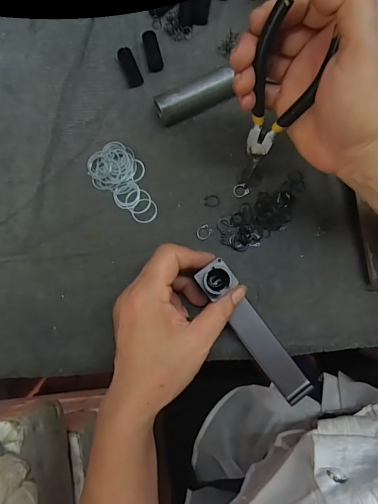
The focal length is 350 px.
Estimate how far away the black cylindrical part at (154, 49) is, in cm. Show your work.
Opposite edges: (148, 30), (157, 72)
Physical size ~ 4.2 cm
Apparent size = sqrt((157 - 148)**2 + (72 - 30)**2) = 43 px
Depth = focal length * physical size / apparent size = 350 * 4.2 / 43 = 34.2 cm
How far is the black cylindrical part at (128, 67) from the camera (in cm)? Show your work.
Opposite edges: (121, 47), (138, 87)
Physical size ~ 4.1 cm
Apparent size = sqrt((138 - 121)**2 + (87 - 47)**2) = 43 px
Depth = focal length * physical size / apparent size = 350 * 4.1 / 43 = 33.4 cm
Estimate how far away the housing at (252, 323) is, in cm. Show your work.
Opposite edges: (205, 266), (304, 397)
Physical size ~ 12.8 cm
Apparent size = sqrt((304 - 205)**2 + (397 - 266)**2) = 164 px
Depth = focal length * physical size / apparent size = 350 * 12.8 / 164 = 27.3 cm
